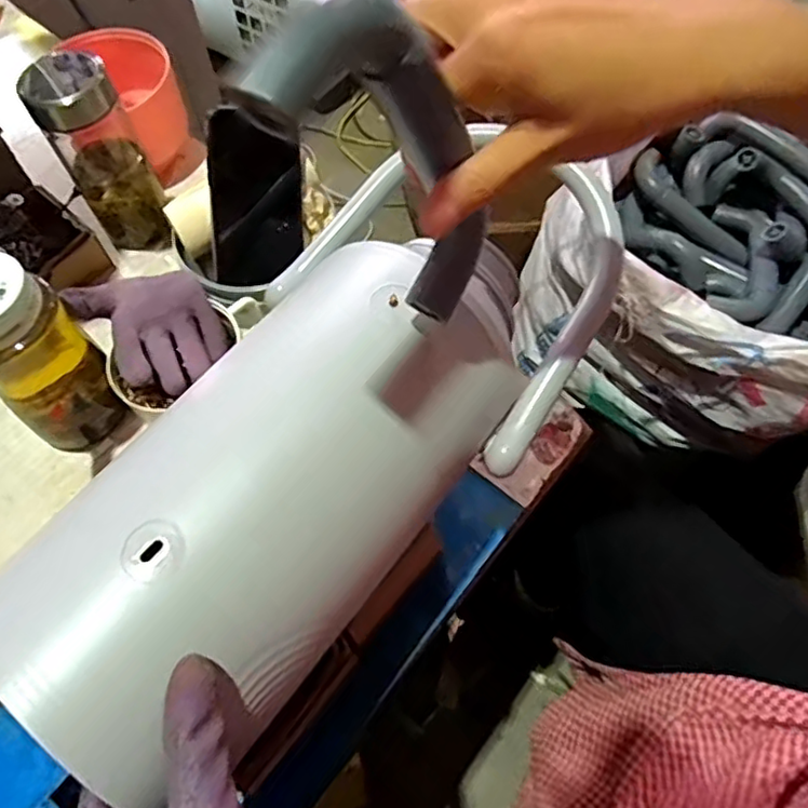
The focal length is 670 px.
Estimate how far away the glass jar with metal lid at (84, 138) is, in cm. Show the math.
Edges: (44, 54), (166, 248)
True size ≈ 21.9 cm
Apparent size = √((166 − 44)² + (248 − 54)²) = 229 px
Distance = focal length × true size / apparent size = 670 × 21.9 / 229 = 64.1 cm
